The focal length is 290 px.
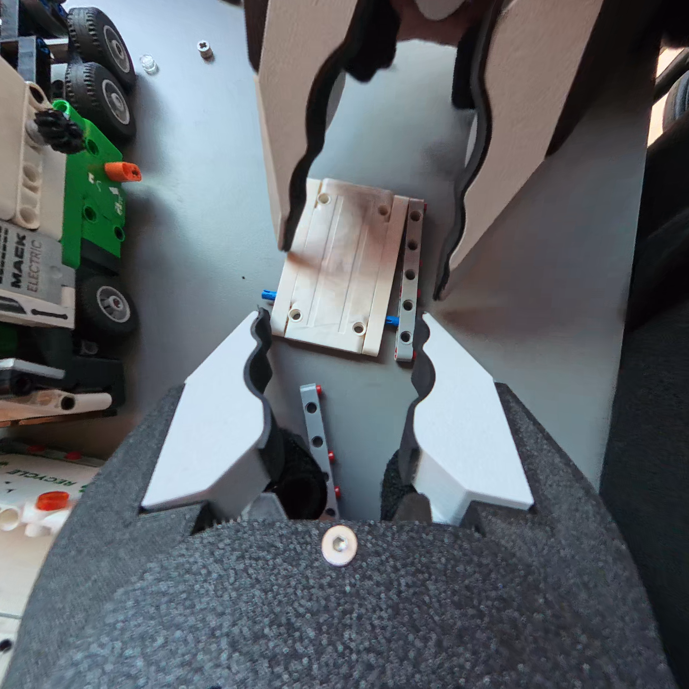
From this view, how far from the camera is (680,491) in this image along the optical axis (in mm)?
114

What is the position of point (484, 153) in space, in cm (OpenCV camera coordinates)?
(4.6, -6.2, 9.4)

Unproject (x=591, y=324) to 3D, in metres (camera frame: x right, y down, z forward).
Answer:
(0.130, -0.010, 0.152)

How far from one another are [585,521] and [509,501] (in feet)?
0.04

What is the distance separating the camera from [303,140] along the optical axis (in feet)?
0.34

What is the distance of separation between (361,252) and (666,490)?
0.17 metres

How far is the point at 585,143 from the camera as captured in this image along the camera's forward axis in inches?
6.55

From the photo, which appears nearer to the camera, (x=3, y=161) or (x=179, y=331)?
(x=3, y=161)

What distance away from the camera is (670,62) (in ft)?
0.97

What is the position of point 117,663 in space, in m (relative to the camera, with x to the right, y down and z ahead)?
(-0.030, 0.042, 0.038)

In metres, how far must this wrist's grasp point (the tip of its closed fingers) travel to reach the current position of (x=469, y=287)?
0.07

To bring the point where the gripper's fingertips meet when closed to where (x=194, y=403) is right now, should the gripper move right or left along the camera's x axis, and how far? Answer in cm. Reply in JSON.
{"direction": "left", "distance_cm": 4.3}

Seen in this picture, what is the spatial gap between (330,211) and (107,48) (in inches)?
5.45

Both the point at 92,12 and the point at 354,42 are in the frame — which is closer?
the point at 354,42

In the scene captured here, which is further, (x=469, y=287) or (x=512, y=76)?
(x=469, y=287)

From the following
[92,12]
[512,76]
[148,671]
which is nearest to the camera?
[148,671]

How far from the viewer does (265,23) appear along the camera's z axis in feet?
0.28

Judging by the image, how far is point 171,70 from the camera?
171 millimetres

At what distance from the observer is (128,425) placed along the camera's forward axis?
0.14m

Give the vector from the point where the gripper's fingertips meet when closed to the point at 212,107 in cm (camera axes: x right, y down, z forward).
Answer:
(-7.7, -12.3, 1.5)

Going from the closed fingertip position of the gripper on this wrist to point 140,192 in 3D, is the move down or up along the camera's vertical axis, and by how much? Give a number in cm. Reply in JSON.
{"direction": "up", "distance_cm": 7.0}

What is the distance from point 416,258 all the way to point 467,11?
90 millimetres

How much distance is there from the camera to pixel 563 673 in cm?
3.8

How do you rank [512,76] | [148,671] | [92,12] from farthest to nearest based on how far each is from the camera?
1. [92,12]
2. [512,76]
3. [148,671]

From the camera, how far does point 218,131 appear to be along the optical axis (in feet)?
0.54

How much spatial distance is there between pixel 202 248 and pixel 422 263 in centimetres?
11.9
